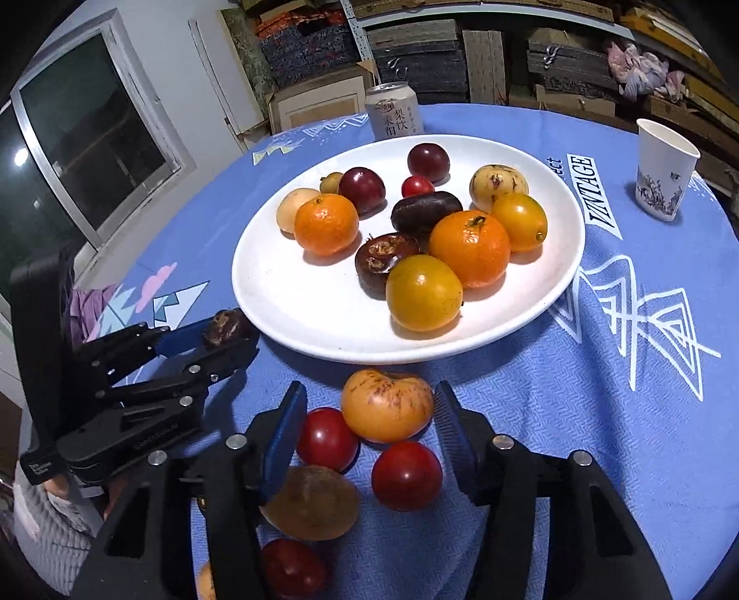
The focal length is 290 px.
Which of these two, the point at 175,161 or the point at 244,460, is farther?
the point at 175,161

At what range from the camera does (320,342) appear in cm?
14.0

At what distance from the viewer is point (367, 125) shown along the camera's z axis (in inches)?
15.90

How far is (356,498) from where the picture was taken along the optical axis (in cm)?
10.2

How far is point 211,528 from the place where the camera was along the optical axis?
0.042m

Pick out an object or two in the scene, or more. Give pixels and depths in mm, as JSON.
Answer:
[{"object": "orange persimmon", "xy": [387, 405], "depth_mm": 111}, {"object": "white plate", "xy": [300, 300], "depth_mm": 189}]

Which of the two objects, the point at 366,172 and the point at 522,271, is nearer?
the point at 522,271

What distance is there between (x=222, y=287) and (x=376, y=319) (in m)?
0.168

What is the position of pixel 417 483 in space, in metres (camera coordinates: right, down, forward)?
(0.018, 0.065, 0.096)

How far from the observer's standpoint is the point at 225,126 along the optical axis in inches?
42.66

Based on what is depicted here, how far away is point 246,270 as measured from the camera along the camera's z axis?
19.3 cm

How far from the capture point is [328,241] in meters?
0.188

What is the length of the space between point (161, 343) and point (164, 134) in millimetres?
1403

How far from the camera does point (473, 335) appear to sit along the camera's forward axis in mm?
113

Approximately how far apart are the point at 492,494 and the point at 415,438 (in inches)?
2.69

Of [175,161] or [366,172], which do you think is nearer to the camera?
[366,172]

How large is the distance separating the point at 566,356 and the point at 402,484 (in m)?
0.107

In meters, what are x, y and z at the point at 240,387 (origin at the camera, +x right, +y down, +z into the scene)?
(-0.087, 0.048, 0.172)
